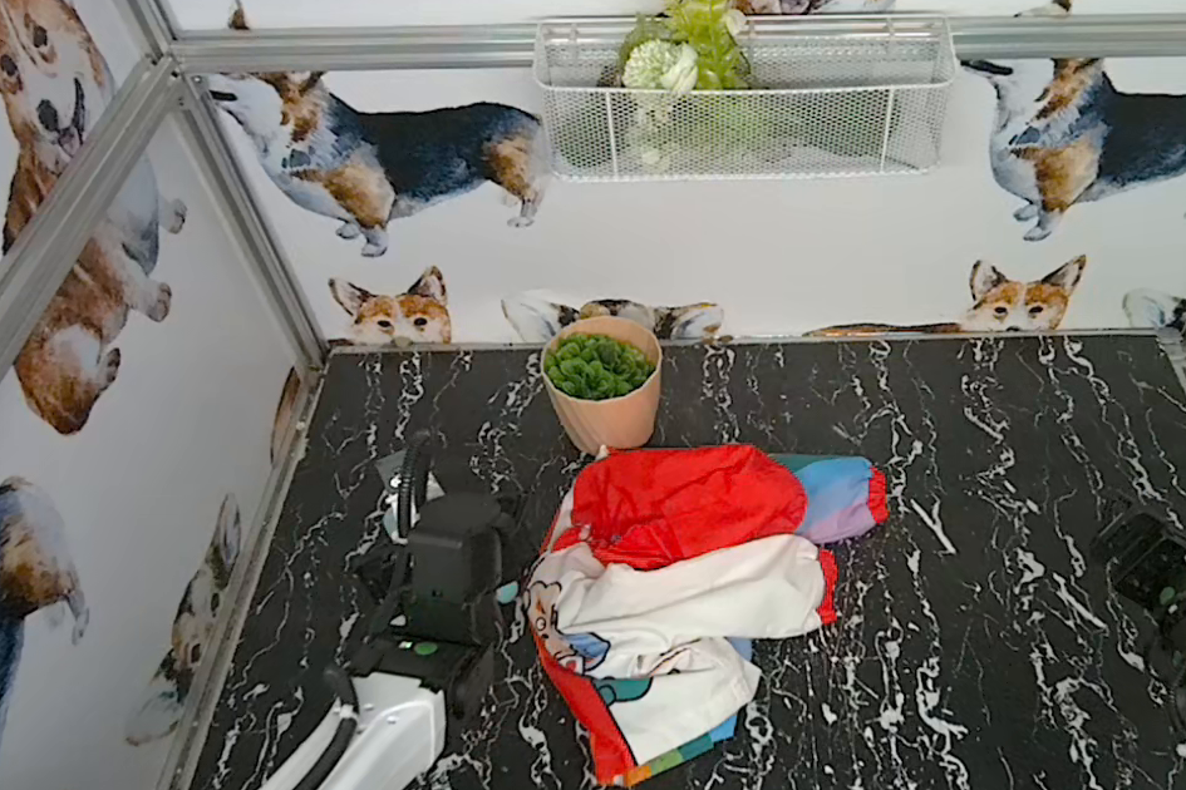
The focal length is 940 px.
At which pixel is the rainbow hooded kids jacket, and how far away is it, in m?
(665, 567), 0.923 m
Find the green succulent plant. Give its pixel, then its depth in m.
(586, 368), 1.042 m
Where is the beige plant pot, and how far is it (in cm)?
(598, 426), 105.4 cm
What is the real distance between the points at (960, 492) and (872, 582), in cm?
16.7
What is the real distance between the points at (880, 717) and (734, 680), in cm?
15.4
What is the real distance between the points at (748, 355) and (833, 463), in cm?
22.1
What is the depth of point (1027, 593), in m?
1.000
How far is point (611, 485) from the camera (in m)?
1.041
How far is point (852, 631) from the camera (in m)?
0.976
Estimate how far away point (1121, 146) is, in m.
1.076
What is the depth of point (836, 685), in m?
0.937
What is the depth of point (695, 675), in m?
0.878
